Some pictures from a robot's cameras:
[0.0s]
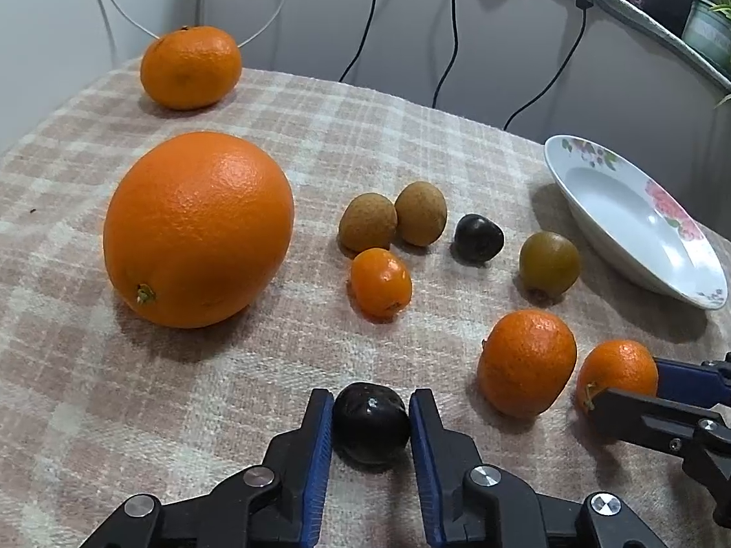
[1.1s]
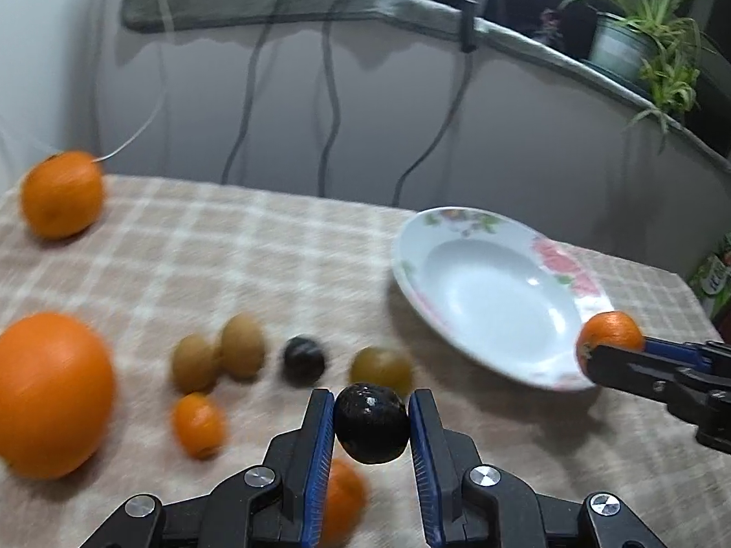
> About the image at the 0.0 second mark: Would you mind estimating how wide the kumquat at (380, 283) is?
approximately 2.3 cm
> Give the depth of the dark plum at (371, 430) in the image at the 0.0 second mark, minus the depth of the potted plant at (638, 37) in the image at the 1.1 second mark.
-30.7 cm
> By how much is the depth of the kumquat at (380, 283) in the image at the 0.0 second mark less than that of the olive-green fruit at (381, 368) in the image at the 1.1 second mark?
3.9 cm
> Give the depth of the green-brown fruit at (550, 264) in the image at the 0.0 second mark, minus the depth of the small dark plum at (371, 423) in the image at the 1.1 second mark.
6.9 cm
